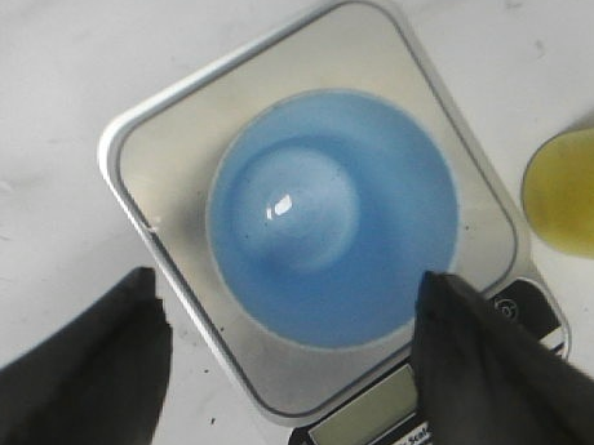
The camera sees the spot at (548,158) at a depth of 30 centimeters.
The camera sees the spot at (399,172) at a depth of 20 centimeters.
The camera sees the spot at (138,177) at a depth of 25 centimeters.
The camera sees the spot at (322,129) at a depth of 20 centimeters.
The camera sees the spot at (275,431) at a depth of 28 centimeters.
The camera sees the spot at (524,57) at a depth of 32 centimeters.
